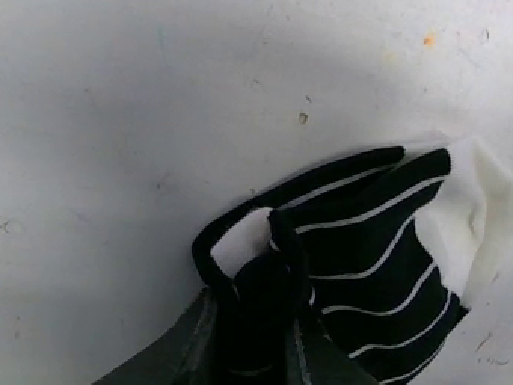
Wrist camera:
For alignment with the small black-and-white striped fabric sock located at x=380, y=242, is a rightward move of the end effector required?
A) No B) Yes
B

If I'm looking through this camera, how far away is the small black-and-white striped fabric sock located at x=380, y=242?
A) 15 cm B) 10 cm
A

